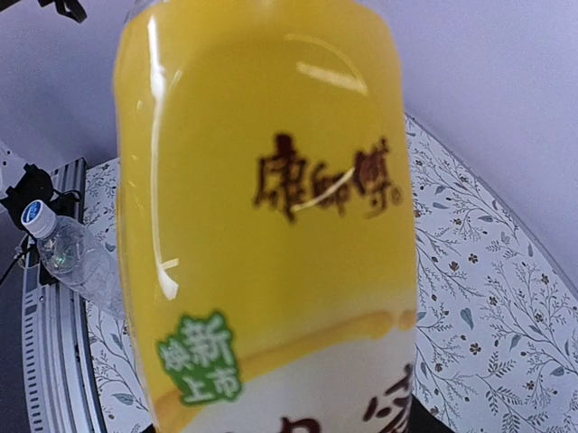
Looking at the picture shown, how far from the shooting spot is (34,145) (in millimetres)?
511

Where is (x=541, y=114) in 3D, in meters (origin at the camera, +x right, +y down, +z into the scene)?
(0.398, -0.160, 0.357)

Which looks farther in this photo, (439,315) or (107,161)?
(107,161)

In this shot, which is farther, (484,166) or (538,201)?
(484,166)

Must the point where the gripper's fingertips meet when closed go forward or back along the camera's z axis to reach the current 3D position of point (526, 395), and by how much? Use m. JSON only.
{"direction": "forward", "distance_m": 0.180}

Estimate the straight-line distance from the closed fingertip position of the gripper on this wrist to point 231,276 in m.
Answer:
0.056

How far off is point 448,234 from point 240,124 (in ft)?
1.522

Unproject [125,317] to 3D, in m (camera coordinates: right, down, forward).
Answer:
(-0.224, 0.140, 0.362)

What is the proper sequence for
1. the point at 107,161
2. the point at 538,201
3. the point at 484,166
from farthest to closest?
the point at 107,161
the point at 484,166
the point at 538,201

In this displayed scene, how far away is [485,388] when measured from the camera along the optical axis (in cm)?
29.1

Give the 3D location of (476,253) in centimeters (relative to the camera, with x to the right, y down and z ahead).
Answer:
(28.8, 6.1, 41.5)

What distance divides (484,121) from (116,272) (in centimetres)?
63.4

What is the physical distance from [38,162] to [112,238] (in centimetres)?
34.4

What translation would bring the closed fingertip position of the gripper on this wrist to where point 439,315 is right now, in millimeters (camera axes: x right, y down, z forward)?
(196, 81, 267)

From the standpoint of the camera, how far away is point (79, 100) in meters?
0.502

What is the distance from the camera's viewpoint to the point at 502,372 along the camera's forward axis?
30.0 cm

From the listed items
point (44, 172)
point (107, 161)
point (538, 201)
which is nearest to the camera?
point (44, 172)

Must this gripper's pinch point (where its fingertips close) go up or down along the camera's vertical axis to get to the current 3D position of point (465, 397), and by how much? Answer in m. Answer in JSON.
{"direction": "down", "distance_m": 0.171}

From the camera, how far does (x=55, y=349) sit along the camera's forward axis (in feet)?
1.069

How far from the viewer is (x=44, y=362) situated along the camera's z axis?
0.311m

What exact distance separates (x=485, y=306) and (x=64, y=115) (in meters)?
0.838

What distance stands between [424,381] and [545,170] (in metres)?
0.386

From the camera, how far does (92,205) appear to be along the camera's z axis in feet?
1.627

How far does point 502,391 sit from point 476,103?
48.0cm

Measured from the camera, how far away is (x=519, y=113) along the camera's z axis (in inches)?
15.60

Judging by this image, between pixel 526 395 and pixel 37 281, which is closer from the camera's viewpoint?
pixel 526 395

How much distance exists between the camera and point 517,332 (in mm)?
330
